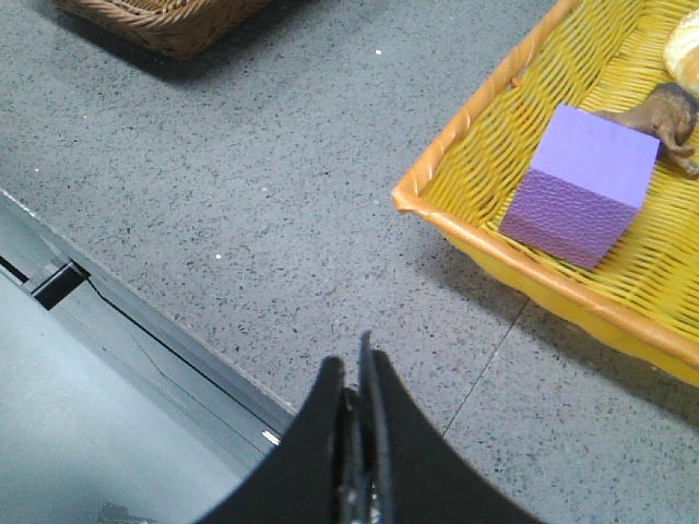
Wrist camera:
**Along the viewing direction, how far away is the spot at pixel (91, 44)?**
It's 48.4 cm away.

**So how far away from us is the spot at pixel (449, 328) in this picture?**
It's about 32.0 cm away.

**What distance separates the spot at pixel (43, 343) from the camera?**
123.2 cm from the camera.

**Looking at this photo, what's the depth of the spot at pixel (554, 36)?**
About 38.8 cm from the camera.

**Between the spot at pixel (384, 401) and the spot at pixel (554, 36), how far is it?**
Roughly 37.5 cm.

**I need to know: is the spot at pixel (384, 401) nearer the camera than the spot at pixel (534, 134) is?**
Yep.

